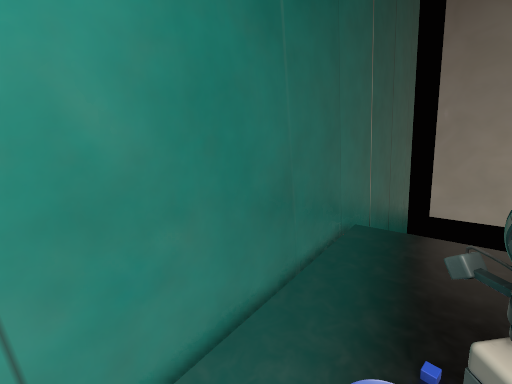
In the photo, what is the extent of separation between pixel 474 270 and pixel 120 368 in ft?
1.795

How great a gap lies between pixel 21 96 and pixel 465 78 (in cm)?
377.9

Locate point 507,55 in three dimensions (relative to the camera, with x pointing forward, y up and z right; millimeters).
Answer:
(2653, 1344, 2477)

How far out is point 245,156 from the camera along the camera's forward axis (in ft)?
2.140

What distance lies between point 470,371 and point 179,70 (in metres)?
0.559

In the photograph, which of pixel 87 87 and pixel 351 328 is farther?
pixel 351 328

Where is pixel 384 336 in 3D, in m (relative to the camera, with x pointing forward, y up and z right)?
(0.583, -0.313, 0.278)

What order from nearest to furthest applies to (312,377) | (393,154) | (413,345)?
(312,377)
(413,345)
(393,154)

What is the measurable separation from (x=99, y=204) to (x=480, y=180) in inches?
150.54

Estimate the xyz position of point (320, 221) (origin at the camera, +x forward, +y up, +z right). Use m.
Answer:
(0.984, -0.108, 0.236)

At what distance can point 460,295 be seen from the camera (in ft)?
2.238

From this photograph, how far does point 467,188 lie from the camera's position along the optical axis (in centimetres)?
313.9

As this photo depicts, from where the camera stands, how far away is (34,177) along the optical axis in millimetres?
356

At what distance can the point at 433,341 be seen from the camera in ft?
1.835

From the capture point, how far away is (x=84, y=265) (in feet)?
1.350

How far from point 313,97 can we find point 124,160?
0.629 m

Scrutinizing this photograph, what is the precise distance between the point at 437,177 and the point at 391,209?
7.012 ft

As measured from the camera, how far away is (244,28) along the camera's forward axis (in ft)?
1.990

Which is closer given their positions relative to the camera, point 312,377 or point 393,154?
point 312,377

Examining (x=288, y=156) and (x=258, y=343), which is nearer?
(x=258, y=343)

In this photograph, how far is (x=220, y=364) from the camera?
0.555m

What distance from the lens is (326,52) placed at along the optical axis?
890 mm

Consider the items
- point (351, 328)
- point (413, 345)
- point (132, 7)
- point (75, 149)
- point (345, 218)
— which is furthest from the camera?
point (345, 218)
